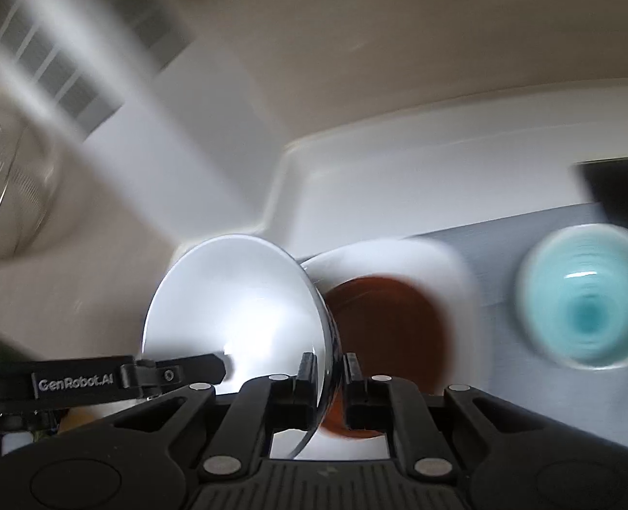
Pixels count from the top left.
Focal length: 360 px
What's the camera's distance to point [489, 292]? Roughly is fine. 30 cm
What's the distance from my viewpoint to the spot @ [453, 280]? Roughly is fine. 29 cm
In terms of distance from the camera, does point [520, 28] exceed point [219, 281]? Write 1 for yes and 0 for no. 1
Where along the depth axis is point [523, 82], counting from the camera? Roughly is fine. 34 cm
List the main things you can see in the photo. In view are a black gripper, a shiny silver-white round dish, a white dish with a reddish-brown round area, a light blue bowl or cup, and a grey surface.
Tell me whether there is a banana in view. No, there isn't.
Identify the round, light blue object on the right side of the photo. It is a light blue bowl or cup.
